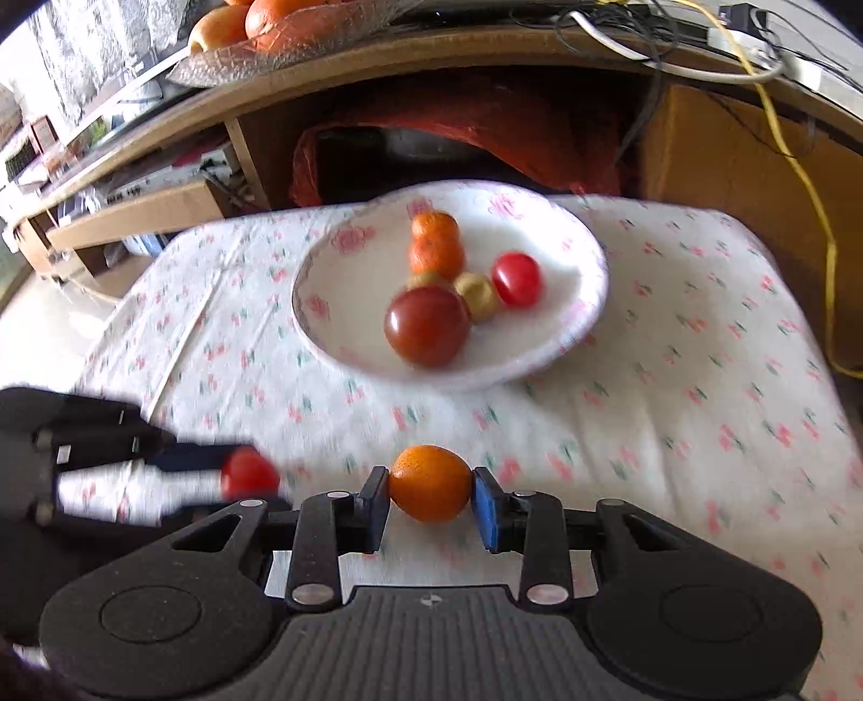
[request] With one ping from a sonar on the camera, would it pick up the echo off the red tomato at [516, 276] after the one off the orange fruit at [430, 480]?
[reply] yes
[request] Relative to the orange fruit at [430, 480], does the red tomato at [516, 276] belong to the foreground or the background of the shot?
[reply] the background
